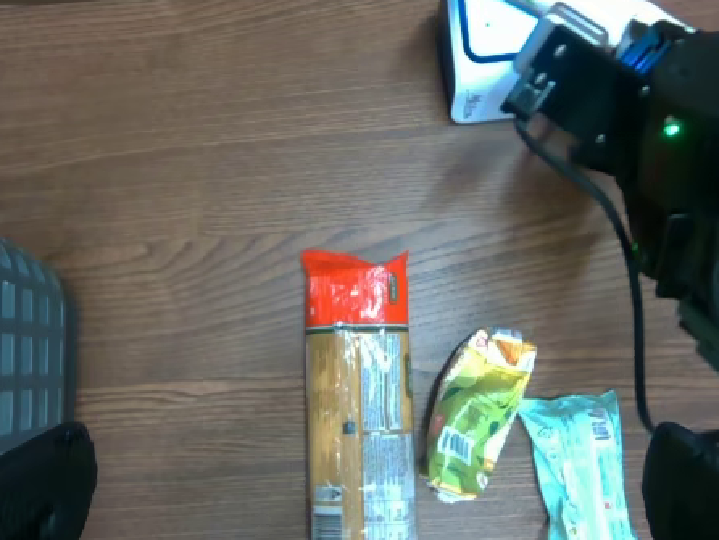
Input: For alignment with the teal packet at (x=571, y=421), is a rightward move of the end effector required? Write 1 for yes and 0 for no.
Output: 1
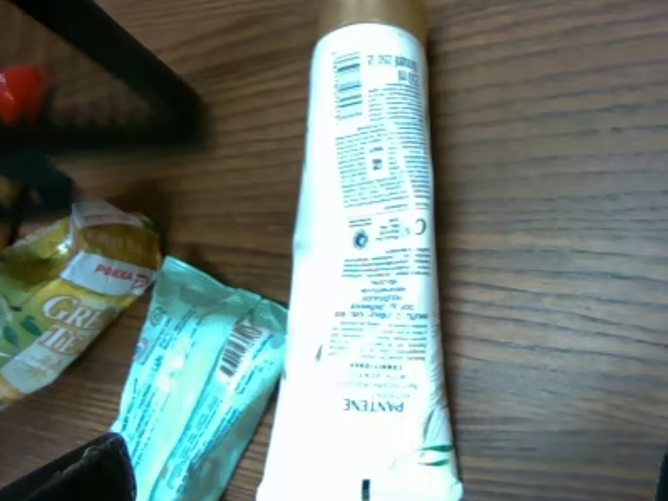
Input: For alignment with the teal packet at (x=208, y=361), is a rightward move of the end effector required? Write 1 for yes and 0 for no.
Output: 0
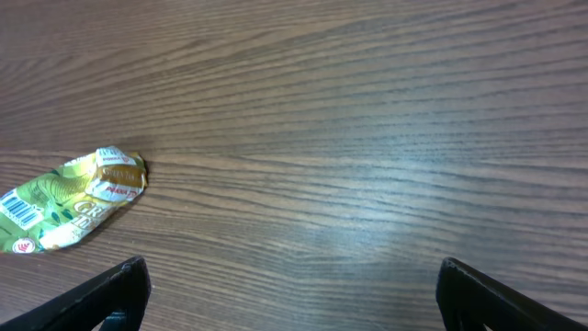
Input: For alignment with the green packet at (x=56, y=207), is a rightward move of the end effector required? Write 1 for yes and 0 for no.
Output: 0
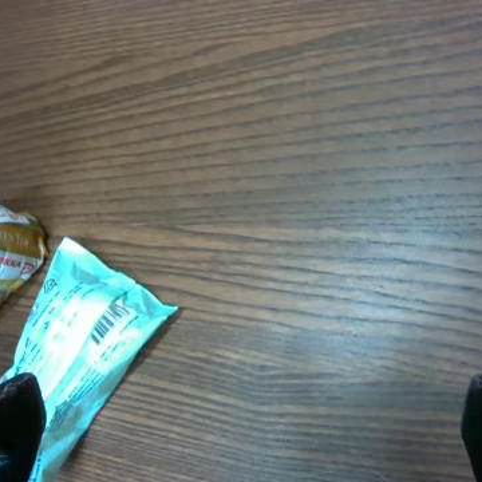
Input: For alignment with the teal packet at (x=95, y=316), is a rightward move of the end effector required? Write 1 for yes and 0 for no.
Output: 0
